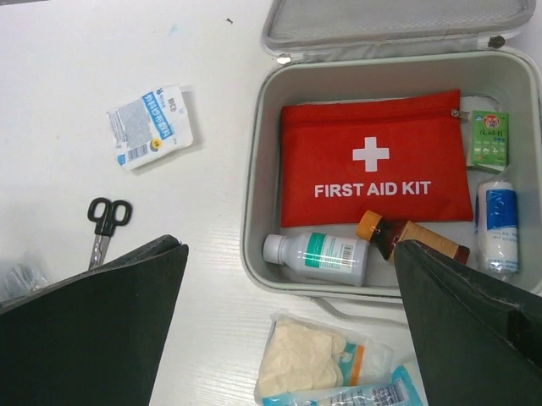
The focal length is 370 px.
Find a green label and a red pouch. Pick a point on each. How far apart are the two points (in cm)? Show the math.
Green label: pixel (489, 145), depth ≈ 35.0 cm
Red pouch: pixel (373, 158), depth ≈ 36.6 cm
Difference across the image ≈ 10.9 cm
Depth difference = 36.6 - 35.0 = 1.6 cm
Total distance = sqrt(difference across the image^2 + depth difference^2) = sqrt(10.9^2 + 1.6^2) = 11.0 cm
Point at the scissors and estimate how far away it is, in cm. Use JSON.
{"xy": [107, 222], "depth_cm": 45.5}
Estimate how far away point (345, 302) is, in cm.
37.3
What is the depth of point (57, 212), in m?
0.48
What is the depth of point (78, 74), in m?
0.53
